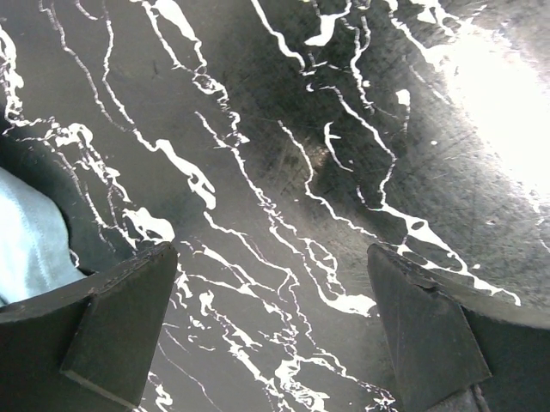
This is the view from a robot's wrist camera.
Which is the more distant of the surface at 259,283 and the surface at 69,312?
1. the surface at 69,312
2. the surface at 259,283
2
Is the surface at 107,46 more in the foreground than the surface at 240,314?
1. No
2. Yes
2
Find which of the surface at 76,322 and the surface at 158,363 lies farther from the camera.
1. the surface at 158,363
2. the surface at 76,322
1
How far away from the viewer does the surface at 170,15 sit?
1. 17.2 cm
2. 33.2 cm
1
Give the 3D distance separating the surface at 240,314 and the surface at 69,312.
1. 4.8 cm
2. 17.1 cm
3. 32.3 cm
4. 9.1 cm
2
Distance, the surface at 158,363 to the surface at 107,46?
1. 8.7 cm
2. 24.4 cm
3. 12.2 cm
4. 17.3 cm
2
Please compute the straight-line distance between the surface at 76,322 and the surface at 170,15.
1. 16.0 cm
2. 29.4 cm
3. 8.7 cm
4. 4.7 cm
1
